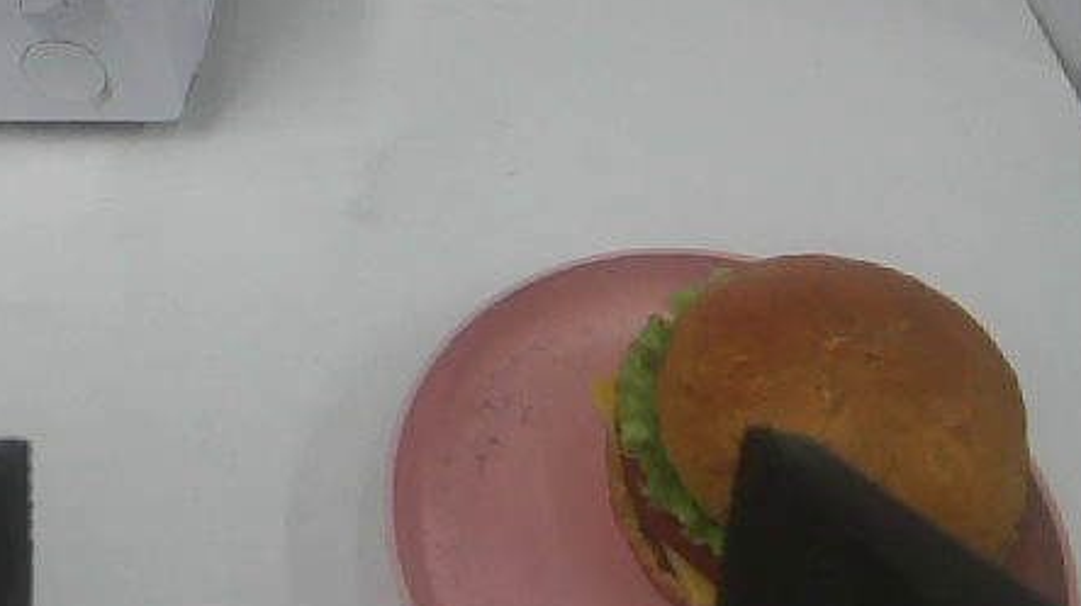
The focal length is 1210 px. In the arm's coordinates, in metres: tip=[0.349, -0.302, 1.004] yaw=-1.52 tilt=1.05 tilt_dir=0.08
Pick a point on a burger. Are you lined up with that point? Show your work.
Burger: at (829, 397)
Going straight down, the gripper lands: below the image
Offset right in the image ~ 0.117 m
Offset up in the image ~ 0.112 m
Image right, in the arm's axes = (cos(yaw), sin(yaw)) = (cos(-1.52), sin(-1.52)) = (0.051, -0.999)
Image up, in the arm's axes = (-sin(yaw), cos(yaw)) = (0.999, 0.051)
Move = offset right * image right + offset up * image up = 0.117 * (0.051, -0.999) + 0.112 * (0.999, 0.051) = (0.118, -0.111) m
New position = tip + move = (0.349, -0.302) + (0.118, -0.111) = (0.467, -0.413) m
Length of the move = sqrt(0.118**2 + (-0.111)**2) = 0.162 m
Lined up (within 0.02 m)? 0.162 >= 0.02, so no
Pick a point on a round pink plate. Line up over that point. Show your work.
Round pink plate: at (514, 524)
Going straight down, the gripper lands: below the image
Offset right in the image ~ 0.041 m
Offset up in the image ~ 0.124 m
Image right, in the arm's axes = (cos(yaw), sin(yaw)) = (cos(-1.52), sin(-1.52)) = (0.051, -0.999)
Image up, in the arm's axes = (-sin(yaw), cos(yaw)) = (0.999, 0.051)
Move = offset right * image right + offset up * image up = 0.041 * (0.051, -0.999) + 0.124 * (0.999, 0.051) = (0.126, -0.035) m
New position = tip + move = (0.349, -0.302) + (0.126, -0.035) = (0.475, -0.337) m
Length of the move = sqrt(0.126**2 + (-0.035)**2) = 0.131 m
Lined up before moving (within 0.02 m)? 0.131 >= 0.02, so no
